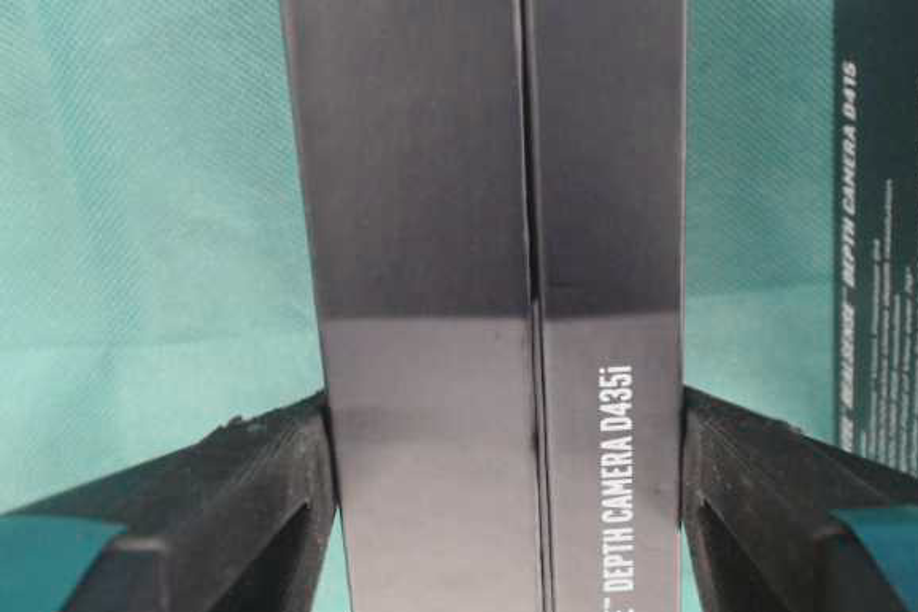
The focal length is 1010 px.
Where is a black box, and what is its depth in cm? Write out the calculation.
Position in the image: (605, 56)
Edges: (543, 359), (680, 359)
Size in pixels = 680 - 543 = 137 px
True size ~ 1.9 cm
Depth = focal length * true size / size in pixels = 1010 * 1.9 / 137 = 14.0 cm
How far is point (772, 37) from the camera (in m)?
0.226
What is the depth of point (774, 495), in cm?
11.4
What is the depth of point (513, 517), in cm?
15.1
